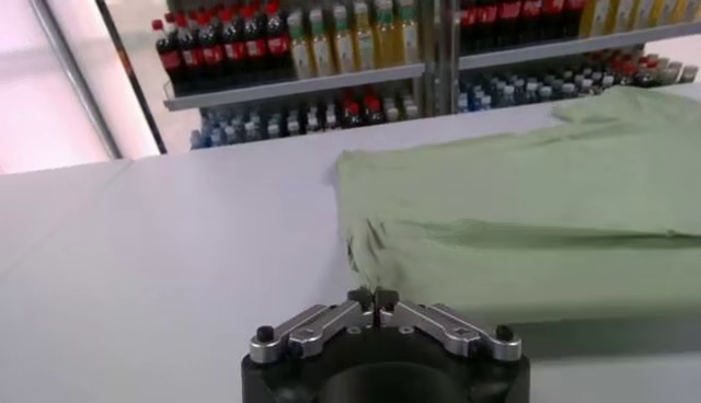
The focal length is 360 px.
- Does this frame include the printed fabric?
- Nope.
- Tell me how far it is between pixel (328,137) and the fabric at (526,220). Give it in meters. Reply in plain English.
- The vector from pixel (328,137) to the fabric at (526,220) has a length of 0.326 meters.
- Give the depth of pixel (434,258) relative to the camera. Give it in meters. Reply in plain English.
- From the lens, pixel (434,258) is about 0.293 meters away.
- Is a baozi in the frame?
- Nope.
